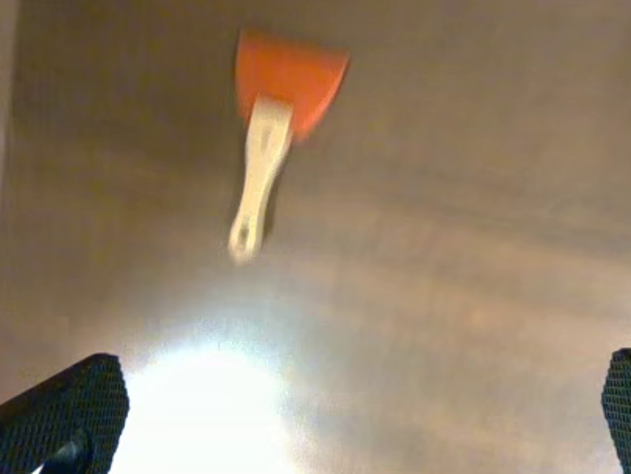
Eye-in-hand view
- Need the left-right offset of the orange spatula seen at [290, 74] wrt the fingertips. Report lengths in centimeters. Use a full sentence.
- For the fingers to line up with the orange spatula seen at [290, 74], the hand should shift 6.5 cm left.
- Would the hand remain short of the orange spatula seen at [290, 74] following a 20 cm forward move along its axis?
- yes
